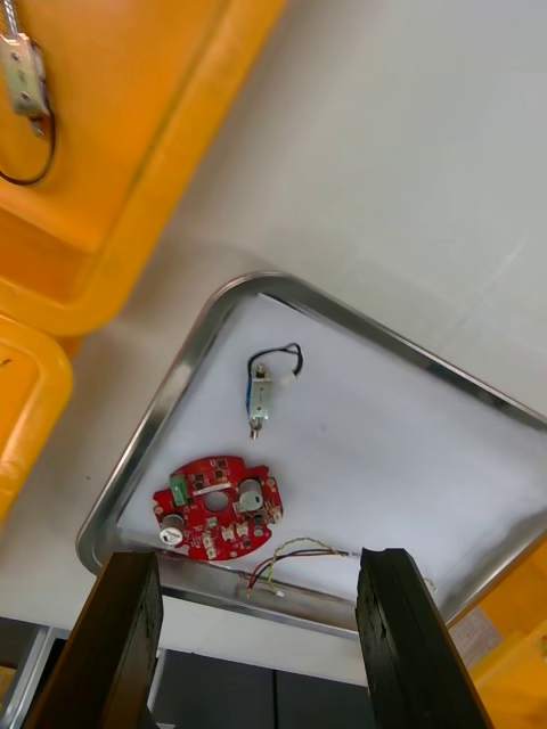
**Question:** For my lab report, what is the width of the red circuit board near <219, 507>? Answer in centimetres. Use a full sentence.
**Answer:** Edge to edge, the red circuit board near <219, 507> spans 9.0 cm.

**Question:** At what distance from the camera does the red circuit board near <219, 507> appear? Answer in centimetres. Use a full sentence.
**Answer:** From where the picture was taken, the red circuit board near <219, 507> is about 33.3 cm away.

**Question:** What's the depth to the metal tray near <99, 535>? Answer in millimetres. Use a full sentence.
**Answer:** The camera is separated from the metal tray near <99, 535> by 309 mm.

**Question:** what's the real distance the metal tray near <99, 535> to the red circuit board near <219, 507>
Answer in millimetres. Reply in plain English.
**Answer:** Straight-line distance, the metal tray near <99, 535> to the red circuit board near <219, 507>: 85 mm.

